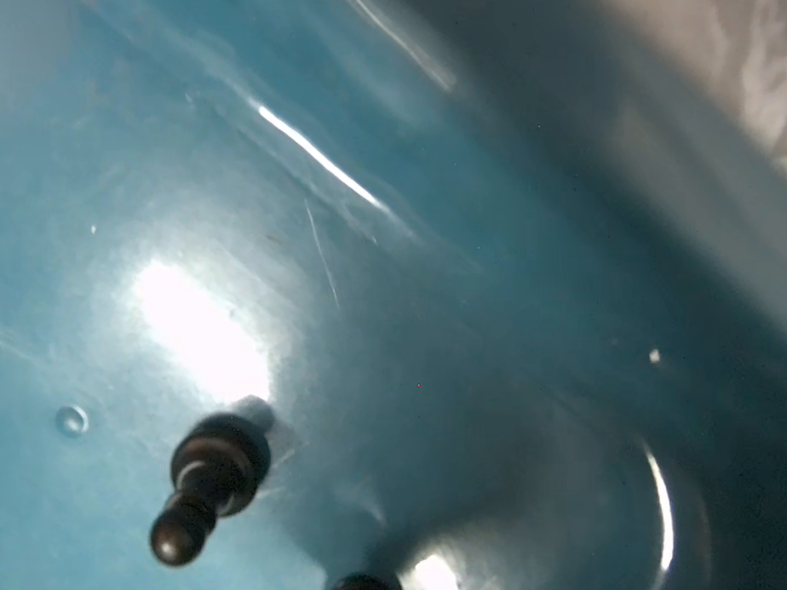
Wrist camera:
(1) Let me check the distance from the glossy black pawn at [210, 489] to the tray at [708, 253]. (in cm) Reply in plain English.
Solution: The 3D distance between the glossy black pawn at [210, 489] and the tray at [708, 253] comes to 8.6 cm.
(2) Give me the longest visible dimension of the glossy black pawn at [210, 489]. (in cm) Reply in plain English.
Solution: From one end to the other, the glossy black pawn at [210, 489] is roughly 2.6 cm.
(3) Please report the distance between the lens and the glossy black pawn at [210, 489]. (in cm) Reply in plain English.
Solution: The photo places the glossy black pawn at [210, 489] at a depth of 9.1 cm.
